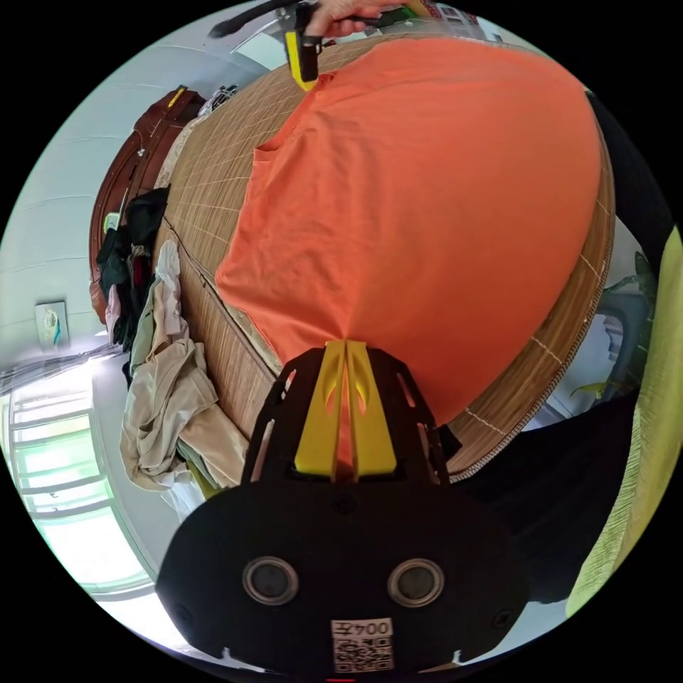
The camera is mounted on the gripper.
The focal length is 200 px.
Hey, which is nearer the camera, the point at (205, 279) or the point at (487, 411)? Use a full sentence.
Of the point at (205, 279) and the point at (487, 411), the one in front from the camera's view is the point at (487, 411).
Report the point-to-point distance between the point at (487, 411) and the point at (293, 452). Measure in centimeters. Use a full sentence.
The estimated distance from the point at (293, 452) to the point at (487, 411) is 15.1 cm.
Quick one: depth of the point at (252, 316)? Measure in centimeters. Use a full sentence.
Relative to the camera, the point at (252, 316) sits at a depth of 30.0 cm.
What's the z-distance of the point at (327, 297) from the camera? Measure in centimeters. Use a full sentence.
From where the picture was taken, the point at (327, 297) is about 21.7 cm away.
